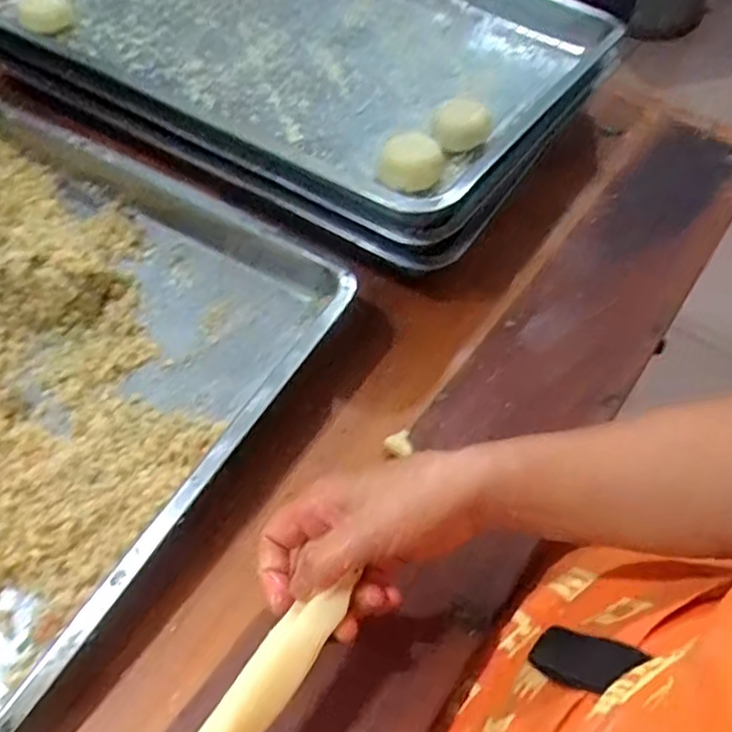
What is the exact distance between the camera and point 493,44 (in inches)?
27.39

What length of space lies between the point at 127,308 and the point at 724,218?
60.7 cm

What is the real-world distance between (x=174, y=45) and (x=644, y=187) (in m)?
0.57

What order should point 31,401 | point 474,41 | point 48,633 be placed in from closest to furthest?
point 48,633 → point 31,401 → point 474,41

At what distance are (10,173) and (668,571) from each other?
0.66m

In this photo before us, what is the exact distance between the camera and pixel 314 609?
0.34 m

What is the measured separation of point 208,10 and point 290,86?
6.48 inches

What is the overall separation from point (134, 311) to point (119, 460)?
14.5 centimetres

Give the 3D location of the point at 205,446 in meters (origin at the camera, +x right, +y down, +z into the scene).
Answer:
(-0.112, 0.056, 0.459)

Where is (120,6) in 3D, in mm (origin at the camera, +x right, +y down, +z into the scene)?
(-268, -393, 718)

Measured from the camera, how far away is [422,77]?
2.197ft

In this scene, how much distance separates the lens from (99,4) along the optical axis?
0.72 meters

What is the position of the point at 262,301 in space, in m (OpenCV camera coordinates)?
(-0.085, -0.053, 0.537)

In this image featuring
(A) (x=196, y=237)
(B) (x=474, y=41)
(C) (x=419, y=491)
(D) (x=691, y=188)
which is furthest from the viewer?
(D) (x=691, y=188)

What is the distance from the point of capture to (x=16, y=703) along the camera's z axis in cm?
34.7

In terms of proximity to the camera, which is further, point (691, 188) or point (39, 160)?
point (691, 188)

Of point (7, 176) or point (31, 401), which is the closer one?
point (31, 401)

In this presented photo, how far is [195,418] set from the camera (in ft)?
1.58

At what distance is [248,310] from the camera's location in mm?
533

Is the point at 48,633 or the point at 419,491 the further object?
the point at 48,633

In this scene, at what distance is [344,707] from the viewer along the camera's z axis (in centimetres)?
38.5

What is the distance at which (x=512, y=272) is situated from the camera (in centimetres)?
66.2

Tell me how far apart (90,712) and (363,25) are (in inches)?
27.05
